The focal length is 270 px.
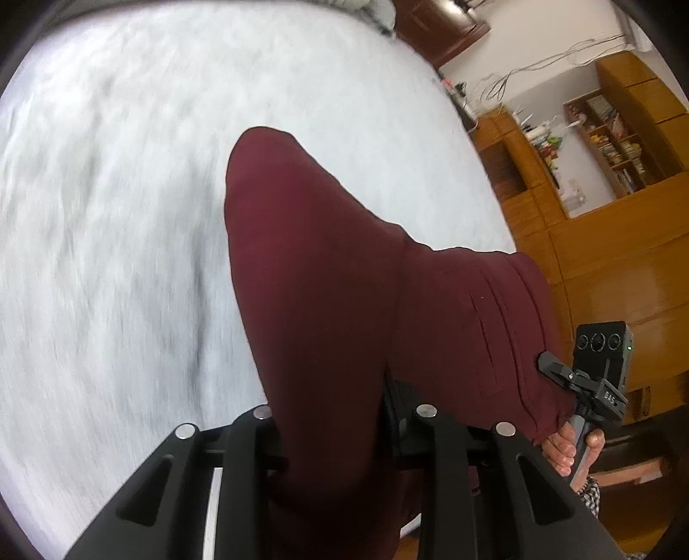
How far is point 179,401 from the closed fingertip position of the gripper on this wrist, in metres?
0.111

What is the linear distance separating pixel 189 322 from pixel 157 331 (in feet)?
0.079

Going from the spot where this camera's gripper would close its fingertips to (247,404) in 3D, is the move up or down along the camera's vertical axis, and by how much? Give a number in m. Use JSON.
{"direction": "down", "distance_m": 0.044}

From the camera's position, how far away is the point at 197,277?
0.174m

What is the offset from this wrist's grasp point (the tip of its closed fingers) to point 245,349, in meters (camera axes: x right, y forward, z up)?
(-0.071, 0.050, -0.006)

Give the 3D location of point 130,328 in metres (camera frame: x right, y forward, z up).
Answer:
(-0.137, 0.129, -0.022)

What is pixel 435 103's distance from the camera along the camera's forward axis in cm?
80.2

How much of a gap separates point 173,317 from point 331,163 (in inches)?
10.35

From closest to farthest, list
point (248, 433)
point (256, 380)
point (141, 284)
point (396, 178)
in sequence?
point (248, 433) → point (141, 284) → point (256, 380) → point (396, 178)

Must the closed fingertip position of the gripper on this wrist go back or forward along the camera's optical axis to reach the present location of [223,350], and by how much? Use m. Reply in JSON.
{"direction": "forward", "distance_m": 0.038}

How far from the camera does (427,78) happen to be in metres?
0.930

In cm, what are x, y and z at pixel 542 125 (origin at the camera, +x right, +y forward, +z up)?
(158.9, 134.4, 134.0)

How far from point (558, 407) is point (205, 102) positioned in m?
0.476

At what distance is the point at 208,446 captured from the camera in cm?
6.2

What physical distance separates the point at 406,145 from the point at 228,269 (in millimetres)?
452

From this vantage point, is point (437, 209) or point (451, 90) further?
point (451, 90)

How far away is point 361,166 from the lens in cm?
35.0

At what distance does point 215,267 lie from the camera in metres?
0.187

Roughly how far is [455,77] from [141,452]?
7.477 feet

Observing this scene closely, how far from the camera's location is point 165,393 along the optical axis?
5.22 inches

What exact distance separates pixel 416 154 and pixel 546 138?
198.7 cm

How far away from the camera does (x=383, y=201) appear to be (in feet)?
1.149

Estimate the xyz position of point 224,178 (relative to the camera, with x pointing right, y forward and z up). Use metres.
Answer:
(-0.110, 0.213, 0.106)

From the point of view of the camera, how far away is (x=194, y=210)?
0.611 feet

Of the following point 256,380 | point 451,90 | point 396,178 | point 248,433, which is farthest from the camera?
point 451,90

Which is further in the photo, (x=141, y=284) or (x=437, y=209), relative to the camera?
(x=437, y=209)

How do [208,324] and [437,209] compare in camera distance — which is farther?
[437,209]
